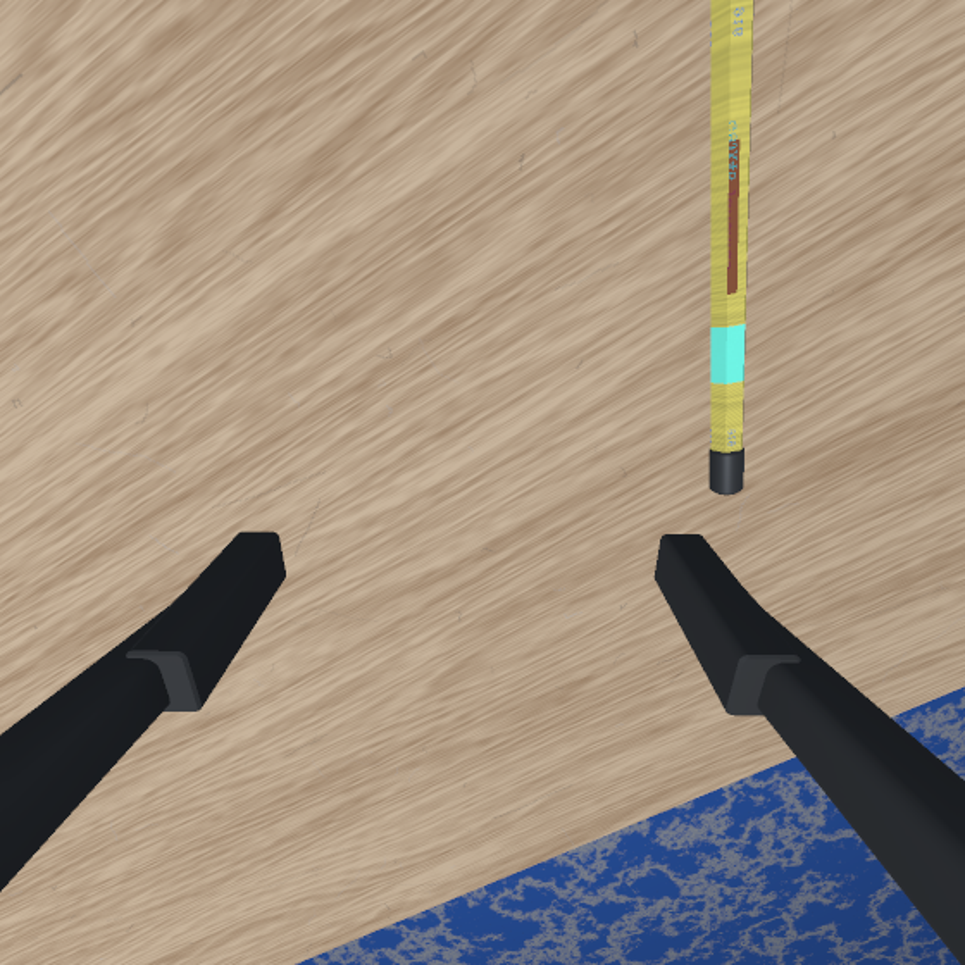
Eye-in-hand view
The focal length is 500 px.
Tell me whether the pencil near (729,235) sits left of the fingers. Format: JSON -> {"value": false}
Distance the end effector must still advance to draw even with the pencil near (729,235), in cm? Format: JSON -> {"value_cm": 4}
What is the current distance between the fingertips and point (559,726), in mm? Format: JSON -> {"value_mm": 120}
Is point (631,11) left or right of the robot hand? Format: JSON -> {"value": "right"}
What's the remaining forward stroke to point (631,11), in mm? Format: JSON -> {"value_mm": 48}
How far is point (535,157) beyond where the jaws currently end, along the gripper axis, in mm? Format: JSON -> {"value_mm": 46}
